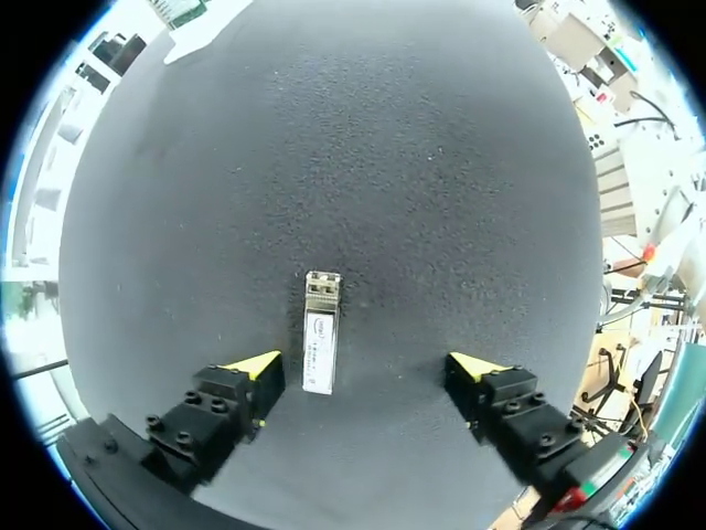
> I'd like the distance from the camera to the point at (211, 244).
9.9 centimetres
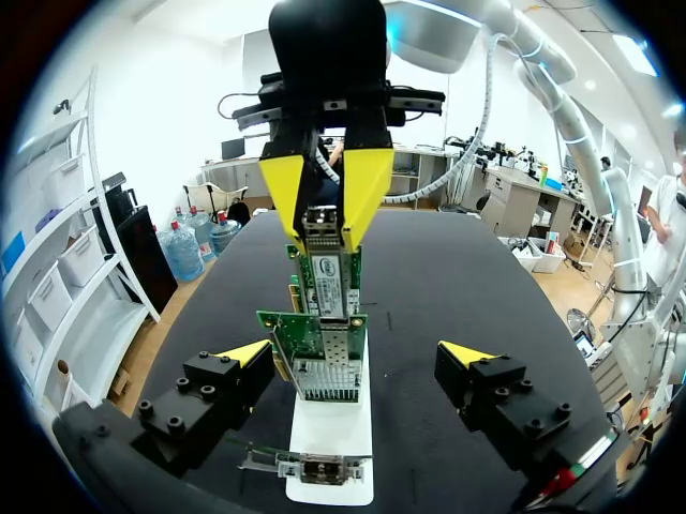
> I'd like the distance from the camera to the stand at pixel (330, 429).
17.9 centimetres
